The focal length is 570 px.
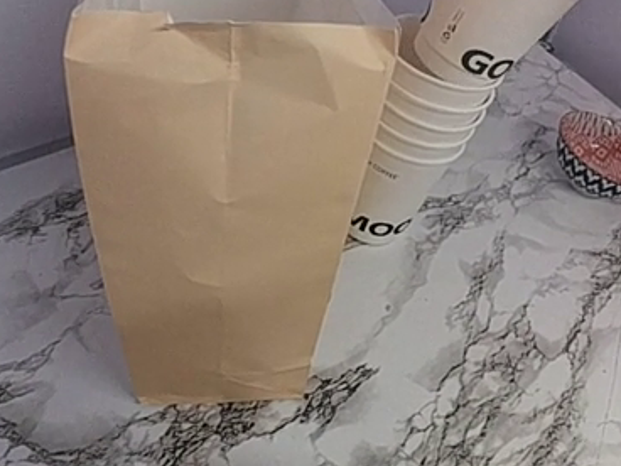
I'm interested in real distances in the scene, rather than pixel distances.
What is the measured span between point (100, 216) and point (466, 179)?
16.19 inches

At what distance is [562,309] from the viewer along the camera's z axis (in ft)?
1.503

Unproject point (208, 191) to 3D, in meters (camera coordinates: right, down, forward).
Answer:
(-0.039, -0.015, 0.215)

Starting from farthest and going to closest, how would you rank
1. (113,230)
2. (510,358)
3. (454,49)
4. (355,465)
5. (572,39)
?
1. (572,39)
2. (510,358)
3. (355,465)
4. (454,49)
5. (113,230)

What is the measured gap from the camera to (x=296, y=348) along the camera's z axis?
0.317 metres

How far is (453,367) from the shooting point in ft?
1.342

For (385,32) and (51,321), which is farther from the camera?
(51,321)

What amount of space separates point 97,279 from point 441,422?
0.901 feet

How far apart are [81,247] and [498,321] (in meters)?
0.341

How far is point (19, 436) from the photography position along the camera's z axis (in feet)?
1.078

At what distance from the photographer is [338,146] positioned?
0.681 feet

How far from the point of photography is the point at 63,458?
32.5 centimetres

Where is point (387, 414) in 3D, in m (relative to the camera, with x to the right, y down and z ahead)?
(0.051, 0.126, 0.378)

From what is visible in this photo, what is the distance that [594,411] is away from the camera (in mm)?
393

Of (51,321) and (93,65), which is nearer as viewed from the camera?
(93,65)

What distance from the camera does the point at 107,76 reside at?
17.5 cm

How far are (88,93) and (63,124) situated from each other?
0.382 metres

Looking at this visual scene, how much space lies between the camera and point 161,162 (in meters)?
0.203

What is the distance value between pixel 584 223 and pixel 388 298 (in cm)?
24.2

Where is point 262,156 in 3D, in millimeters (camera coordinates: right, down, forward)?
(-18, -28, 206)

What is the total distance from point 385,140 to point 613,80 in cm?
58.8

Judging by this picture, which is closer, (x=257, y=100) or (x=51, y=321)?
(x=257, y=100)

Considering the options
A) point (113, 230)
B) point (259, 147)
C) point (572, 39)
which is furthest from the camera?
point (572, 39)
